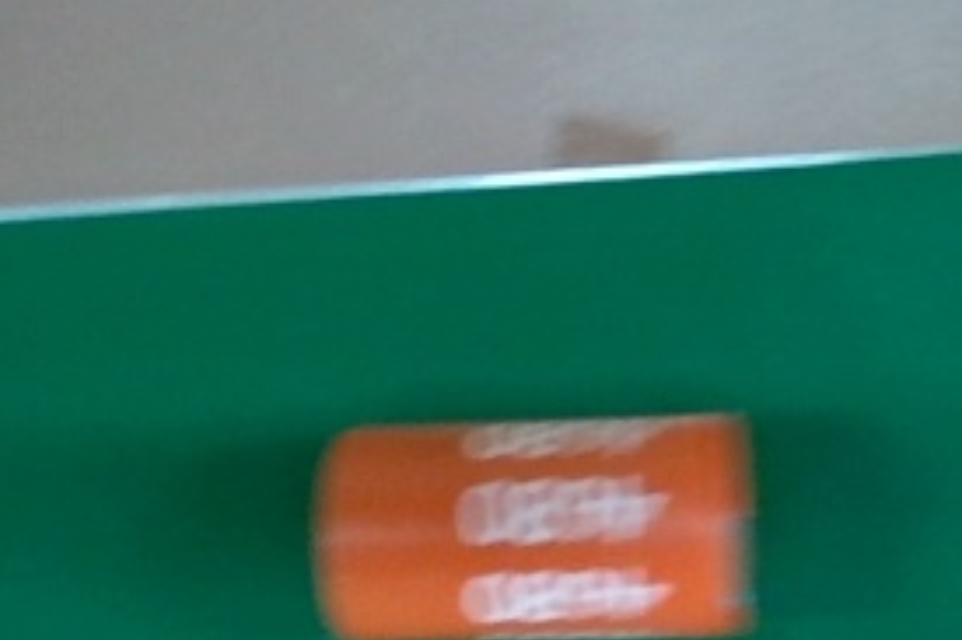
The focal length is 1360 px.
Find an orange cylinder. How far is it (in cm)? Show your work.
Pixel: (453, 529)
Endpoints: (315, 535), (749, 525)
Apparent span = √((749 - 315)² + (535 - 525)²) = 434 px
Physical span ≈ 8.3 cm
Depth = focal length × physical span / apparent span = 1360 × 8.3 / 434 = 26.0 cm
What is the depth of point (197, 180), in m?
0.361
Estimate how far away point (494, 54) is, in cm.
35.0
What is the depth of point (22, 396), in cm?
29.8
